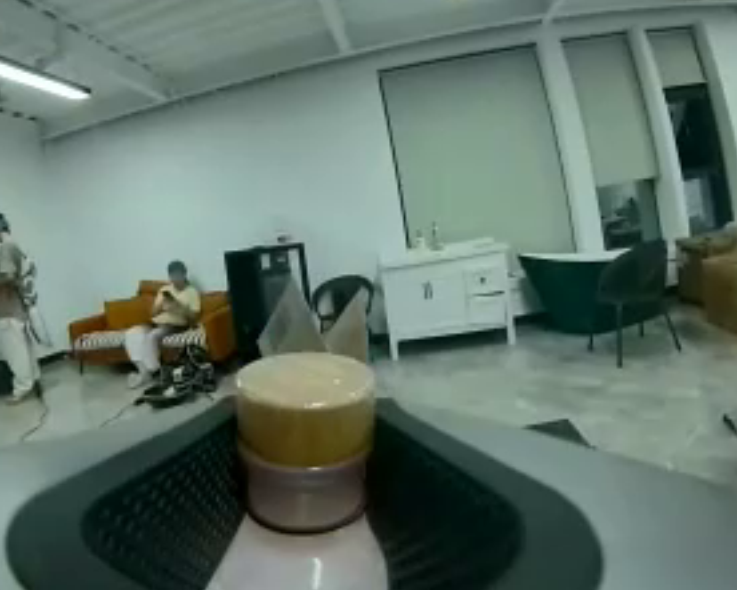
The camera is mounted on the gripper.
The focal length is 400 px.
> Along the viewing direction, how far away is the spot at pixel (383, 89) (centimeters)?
328.6 centimeters
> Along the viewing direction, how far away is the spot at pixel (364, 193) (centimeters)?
343.8 centimeters
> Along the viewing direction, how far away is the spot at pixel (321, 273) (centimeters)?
358.9 centimeters
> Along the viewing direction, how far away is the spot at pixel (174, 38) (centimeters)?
248.1 centimeters
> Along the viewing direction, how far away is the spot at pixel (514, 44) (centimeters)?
307.1 centimeters
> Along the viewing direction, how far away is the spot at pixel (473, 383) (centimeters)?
248.0 centimeters
